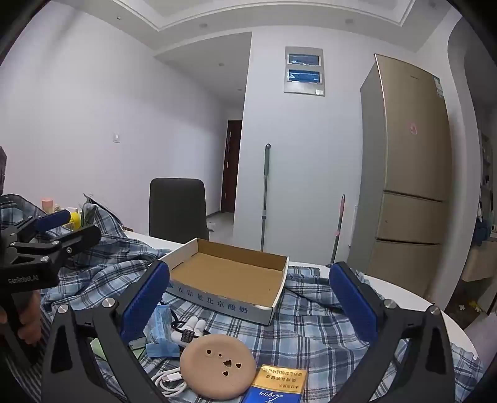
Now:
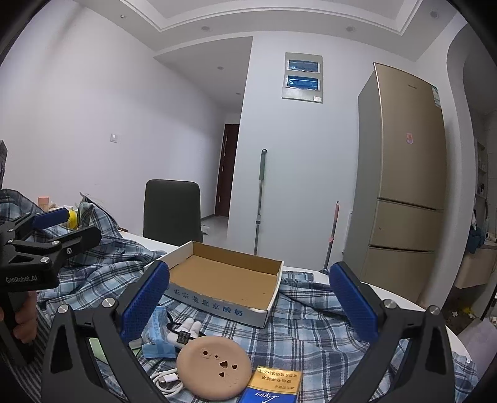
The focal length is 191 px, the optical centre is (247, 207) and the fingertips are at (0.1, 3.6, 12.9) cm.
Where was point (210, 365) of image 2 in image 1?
[214, 364]
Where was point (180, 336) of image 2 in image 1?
[184, 334]
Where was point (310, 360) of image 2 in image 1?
[316, 357]
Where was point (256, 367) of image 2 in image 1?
[260, 366]
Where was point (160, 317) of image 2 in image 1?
[164, 316]
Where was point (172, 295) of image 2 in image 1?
[176, 293]
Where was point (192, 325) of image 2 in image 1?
[196, 324]
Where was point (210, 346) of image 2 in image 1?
[214, 344]
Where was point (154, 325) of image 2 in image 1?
[158, 324]
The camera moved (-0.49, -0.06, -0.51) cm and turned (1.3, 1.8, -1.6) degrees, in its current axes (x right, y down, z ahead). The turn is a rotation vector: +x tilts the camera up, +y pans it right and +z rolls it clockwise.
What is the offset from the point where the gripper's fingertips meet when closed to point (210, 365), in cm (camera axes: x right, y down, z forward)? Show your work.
Match in image 1: (214, 364)
Lens distortion: too large to triangulate
Depth by eye ≈ 14.8 cm
Right of the camera ≈ -4.0 cm
Down from the camera ≈ 16.9 cm
Offset = (right, down, depth) − fingertips = (-4.0, 16.9, 14.8) − (0.1, 3.6, 12.9) = (-4.1, 13.3, 1.9) cm
Between the fingers? no
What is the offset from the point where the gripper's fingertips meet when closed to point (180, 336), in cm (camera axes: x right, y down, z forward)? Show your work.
Match in image 1: (184, 334)
Lens distortion: too large to triangulate
Depth by eye ≈ 18.8 cm
Right of the camera ≈ -8.4 cm
Down from the camera ≈ 16.2 cm
Offset = (right, down, depth) − fingertips = (-8.4, 16.2, 18.8) − (0.1, 3.6, 12.9) = (-8.5, 12.6, 5.9) cm
Between the fingers? no
